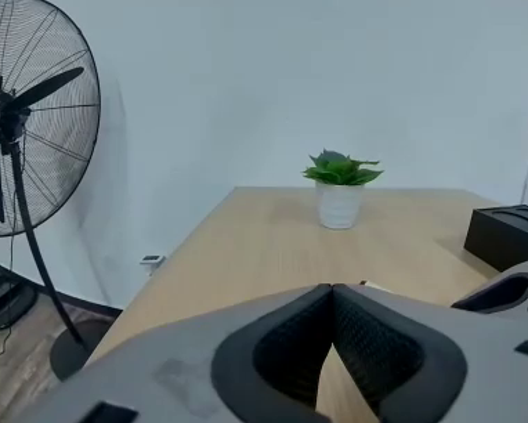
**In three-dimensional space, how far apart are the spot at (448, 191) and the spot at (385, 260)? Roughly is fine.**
27 inches

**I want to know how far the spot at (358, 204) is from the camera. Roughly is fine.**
15 inches

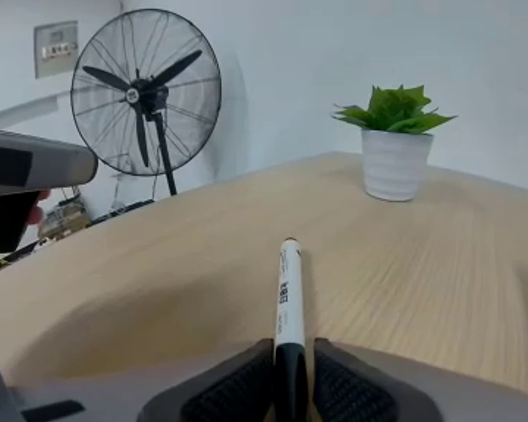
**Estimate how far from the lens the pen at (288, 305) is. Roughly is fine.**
5 inches

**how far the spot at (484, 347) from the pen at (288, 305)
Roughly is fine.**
5 inches

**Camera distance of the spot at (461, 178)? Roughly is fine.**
15 inches

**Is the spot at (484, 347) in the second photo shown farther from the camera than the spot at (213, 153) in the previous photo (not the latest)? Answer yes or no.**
No

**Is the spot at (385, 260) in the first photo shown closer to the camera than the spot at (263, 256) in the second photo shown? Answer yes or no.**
No

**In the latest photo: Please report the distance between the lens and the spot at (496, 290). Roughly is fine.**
4 inches

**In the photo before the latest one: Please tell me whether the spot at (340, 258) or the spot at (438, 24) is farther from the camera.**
The spot at (438, 24)

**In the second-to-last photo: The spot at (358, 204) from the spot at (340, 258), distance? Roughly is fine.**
5 inches

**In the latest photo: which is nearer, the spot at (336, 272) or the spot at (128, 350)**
The spot at (128, 350)

